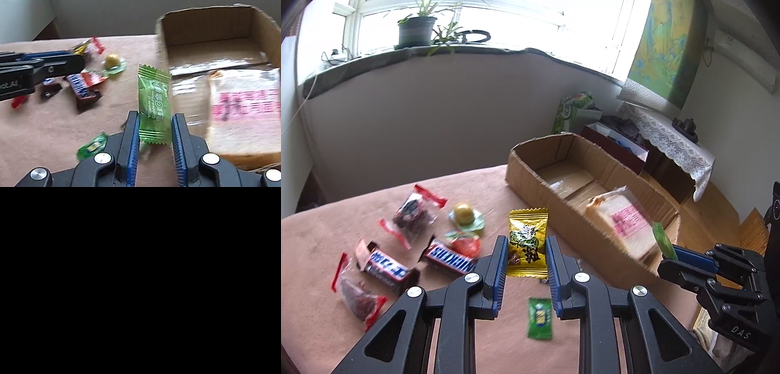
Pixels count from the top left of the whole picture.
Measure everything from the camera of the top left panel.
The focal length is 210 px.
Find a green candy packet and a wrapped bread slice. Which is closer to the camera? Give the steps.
Green candy packet: pixel (154, 102), depth ≈ 12.6 cm
Wrapped bread slice: pixel (248, 109), depth ≈ 18.9 cm
Depths: 12.6 < 18.9
Answer: green candy packet
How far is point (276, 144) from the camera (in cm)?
15.6
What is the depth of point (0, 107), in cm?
30.3
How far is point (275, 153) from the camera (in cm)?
15.1
